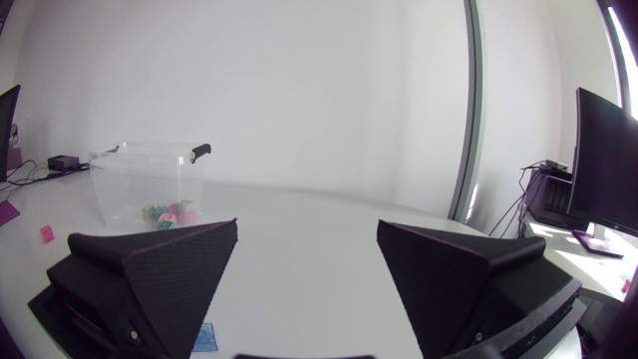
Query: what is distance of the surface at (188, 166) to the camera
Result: The surface at (188, 166) sits about 391 mm away.
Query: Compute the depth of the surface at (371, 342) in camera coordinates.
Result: Depth: 215 mm.
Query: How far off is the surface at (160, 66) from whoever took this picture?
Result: It's roughly 688 mm from the lens.
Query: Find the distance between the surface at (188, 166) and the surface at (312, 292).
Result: roughly 316 mm
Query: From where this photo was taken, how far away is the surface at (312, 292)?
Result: Roughly 312 mm.
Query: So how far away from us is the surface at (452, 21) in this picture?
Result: That's 701 mm.
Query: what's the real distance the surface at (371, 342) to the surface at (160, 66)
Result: About 1026 mm, straight-line.
